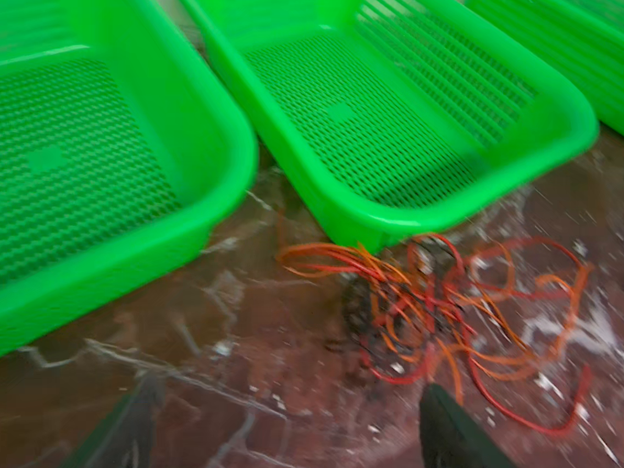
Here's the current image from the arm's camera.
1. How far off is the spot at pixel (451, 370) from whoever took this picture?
28.2 cm
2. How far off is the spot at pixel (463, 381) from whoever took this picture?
28.0 cm
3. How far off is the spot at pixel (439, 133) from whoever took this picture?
41.3 cm
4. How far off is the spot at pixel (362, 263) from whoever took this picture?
30.0 cm
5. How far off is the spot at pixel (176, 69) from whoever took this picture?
27.5 cm
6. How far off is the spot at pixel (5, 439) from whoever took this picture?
21.6 cm
